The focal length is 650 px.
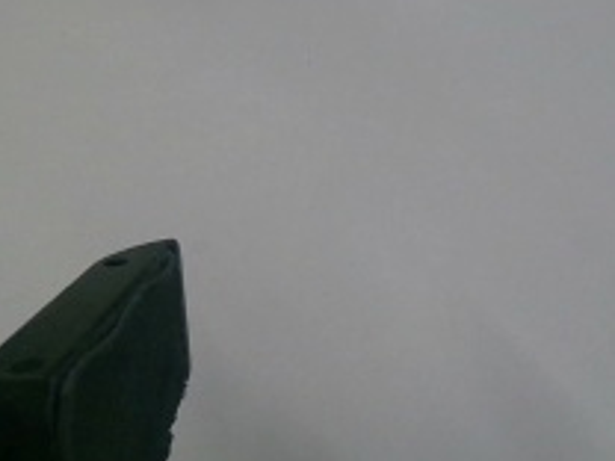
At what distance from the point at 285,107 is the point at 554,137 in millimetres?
104

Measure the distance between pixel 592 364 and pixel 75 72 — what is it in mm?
176

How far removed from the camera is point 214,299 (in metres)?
0.16

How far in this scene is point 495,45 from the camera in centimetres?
27.7

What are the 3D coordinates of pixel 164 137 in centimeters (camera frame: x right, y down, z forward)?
(-4.2, -2.8, 19.6)

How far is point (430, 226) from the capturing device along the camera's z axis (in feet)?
0.63

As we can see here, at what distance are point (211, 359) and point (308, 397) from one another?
0.94 inches

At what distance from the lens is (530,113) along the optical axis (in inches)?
9.67

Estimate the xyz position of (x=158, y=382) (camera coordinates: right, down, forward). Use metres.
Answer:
(-0.020, 0.021, 0.089)

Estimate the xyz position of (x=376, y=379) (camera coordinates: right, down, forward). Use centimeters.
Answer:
(1.7, 3.6, 15.3)

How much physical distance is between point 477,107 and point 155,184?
0.13 meters

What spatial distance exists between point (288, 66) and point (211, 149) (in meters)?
0.06

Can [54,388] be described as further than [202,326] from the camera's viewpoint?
No

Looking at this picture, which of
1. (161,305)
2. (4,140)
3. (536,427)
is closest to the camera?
(161,305)

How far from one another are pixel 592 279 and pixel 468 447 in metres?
0.08

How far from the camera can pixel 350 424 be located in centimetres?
14.4

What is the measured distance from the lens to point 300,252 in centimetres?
17.6

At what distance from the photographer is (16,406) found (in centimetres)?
6.5

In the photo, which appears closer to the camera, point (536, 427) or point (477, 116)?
point (536, 427)

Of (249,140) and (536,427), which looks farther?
(249,140)

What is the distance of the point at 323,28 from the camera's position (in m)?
0.26

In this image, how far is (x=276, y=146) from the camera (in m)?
0.20

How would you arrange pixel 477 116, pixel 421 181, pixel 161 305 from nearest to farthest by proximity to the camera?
pixel 161 305 < pixel 421 181 < pixel 477 116
